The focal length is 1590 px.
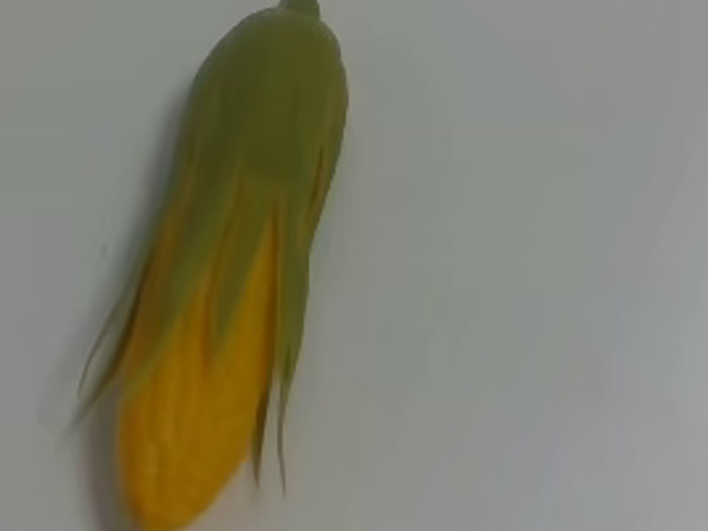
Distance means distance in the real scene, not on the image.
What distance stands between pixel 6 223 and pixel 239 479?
0.114m

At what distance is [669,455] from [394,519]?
3.18 inches

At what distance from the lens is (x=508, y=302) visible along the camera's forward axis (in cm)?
47.6

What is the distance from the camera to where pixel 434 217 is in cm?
49.5

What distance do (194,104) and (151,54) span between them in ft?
0.176

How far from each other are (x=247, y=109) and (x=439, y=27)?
10.9 centimetres

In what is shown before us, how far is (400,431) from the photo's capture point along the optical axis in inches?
17.53

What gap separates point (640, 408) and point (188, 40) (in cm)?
19.9

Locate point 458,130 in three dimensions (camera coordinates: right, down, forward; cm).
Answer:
(3.4, -4.4, 51.9)

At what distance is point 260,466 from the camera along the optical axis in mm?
435

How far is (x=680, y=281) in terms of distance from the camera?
484 mm

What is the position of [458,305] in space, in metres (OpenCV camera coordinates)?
(0.031, 0.012, 0.475)

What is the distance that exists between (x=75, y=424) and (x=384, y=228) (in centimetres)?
11.3

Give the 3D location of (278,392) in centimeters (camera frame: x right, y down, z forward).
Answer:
(-2.1, 3.6, 44.6)

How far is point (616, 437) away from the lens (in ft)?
1.469

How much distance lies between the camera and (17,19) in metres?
0.539

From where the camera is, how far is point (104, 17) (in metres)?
0.542

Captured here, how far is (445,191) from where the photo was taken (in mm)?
503
